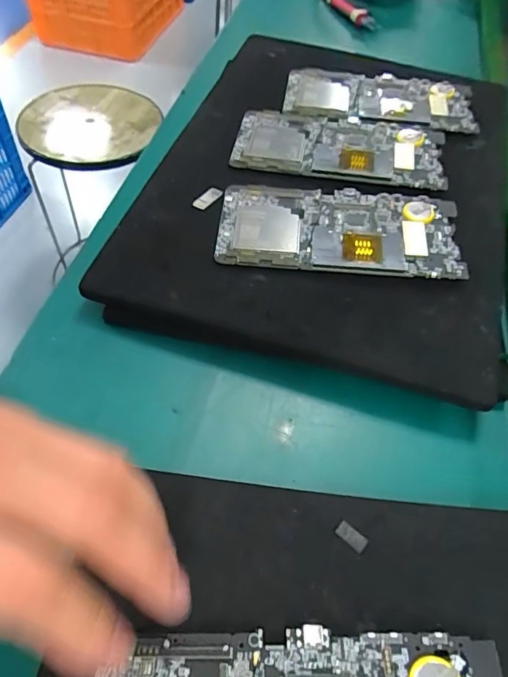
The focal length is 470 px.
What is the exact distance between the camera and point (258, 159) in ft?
1.152

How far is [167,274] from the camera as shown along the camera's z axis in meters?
0.300

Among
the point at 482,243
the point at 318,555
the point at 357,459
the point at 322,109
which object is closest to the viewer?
the point at 318,555

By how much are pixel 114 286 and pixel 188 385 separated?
2.95 inches

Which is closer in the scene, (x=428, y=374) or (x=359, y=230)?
(x=428, y=374)

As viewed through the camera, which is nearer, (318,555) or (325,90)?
(318,555)

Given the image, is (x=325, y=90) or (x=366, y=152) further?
(x=325, y=90)

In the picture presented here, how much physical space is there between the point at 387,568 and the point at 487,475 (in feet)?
0.333

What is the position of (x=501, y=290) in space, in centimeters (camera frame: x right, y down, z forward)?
(16.1, -3.1, 31.1)

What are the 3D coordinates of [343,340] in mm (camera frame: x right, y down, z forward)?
(51, 2, 270)

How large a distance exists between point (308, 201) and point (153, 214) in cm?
10.8

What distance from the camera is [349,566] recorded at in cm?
21.0

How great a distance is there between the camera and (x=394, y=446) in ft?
0.913

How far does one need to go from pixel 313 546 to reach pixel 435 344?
0.131 meters

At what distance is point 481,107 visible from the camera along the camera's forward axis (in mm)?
406

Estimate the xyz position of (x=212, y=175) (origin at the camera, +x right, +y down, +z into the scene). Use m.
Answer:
(-0.030, -0.118, 0.348)

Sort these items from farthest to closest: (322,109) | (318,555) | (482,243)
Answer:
(322,109) > (482,243) > (318,555)

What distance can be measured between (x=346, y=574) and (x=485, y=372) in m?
0.138

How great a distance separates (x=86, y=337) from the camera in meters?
0.294

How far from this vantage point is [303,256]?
0.301 m

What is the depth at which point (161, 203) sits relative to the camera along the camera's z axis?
334mm

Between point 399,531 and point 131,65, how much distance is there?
2.218 meters

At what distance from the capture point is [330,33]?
59.1 centimetres
